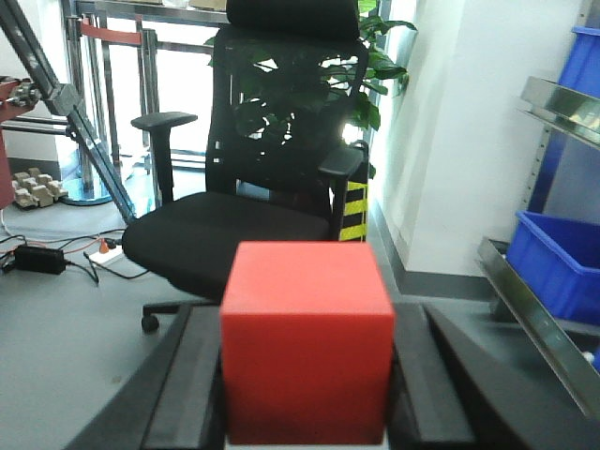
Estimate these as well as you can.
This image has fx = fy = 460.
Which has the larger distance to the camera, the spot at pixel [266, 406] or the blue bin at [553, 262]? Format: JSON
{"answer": "blue bin at [553, 262]"}

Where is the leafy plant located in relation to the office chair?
The leafy plant is behind the office chair.

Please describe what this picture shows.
The picture shows a gripper holding a block in the foreground of a workspace, with an office chair, a leafy plant, metal shelving with plastic bins, and cables on the floor beyond it.

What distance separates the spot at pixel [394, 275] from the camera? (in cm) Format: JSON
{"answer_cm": 199}

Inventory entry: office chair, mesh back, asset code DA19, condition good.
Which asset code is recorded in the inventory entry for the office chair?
DA19

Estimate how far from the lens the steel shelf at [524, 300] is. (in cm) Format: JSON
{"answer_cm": 133}

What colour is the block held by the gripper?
The block is red.

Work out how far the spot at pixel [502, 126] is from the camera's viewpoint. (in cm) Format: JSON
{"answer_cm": 156}

